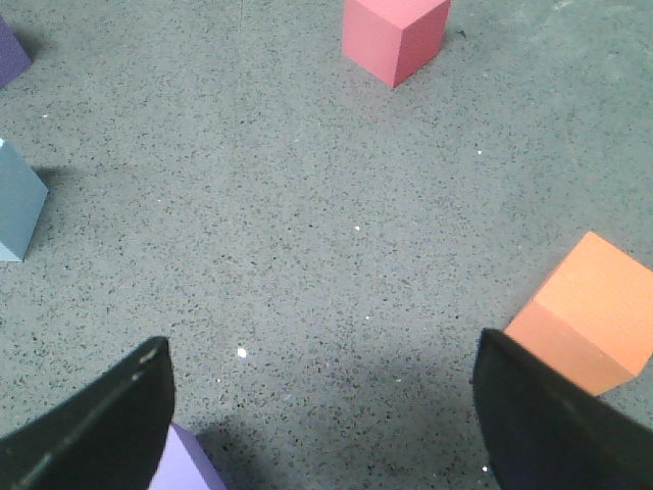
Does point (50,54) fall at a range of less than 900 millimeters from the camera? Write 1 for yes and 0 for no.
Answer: 1
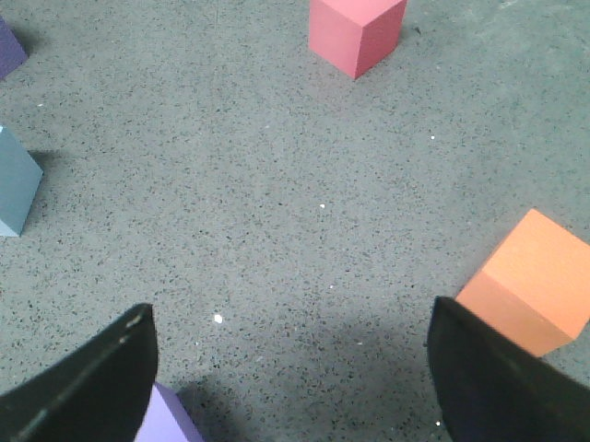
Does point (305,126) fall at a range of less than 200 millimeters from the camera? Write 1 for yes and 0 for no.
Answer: 0
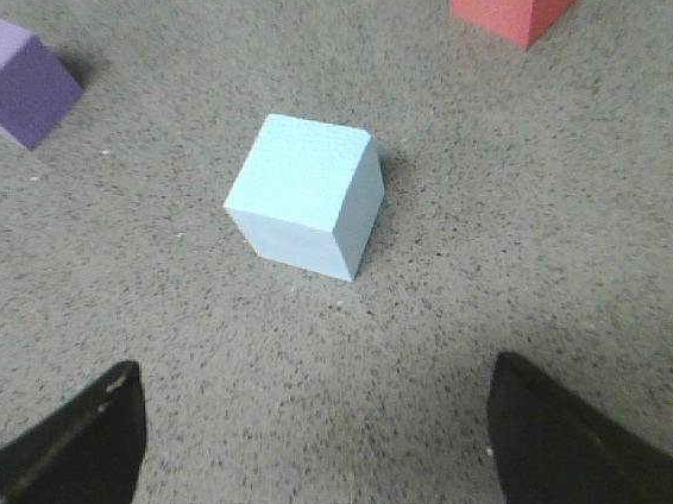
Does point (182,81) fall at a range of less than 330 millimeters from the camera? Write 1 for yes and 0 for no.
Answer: 0
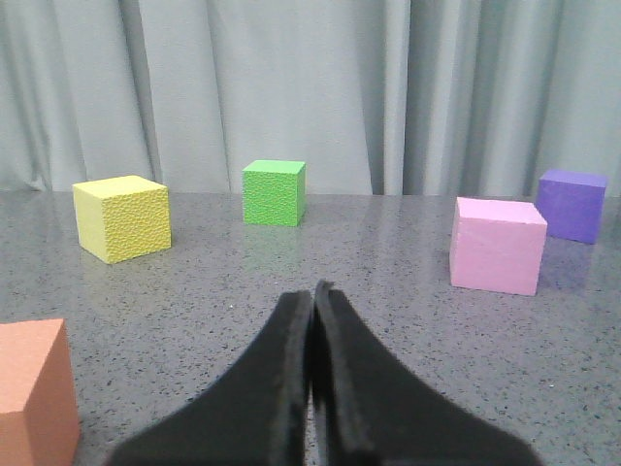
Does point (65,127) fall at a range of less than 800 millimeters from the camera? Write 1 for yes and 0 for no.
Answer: 1
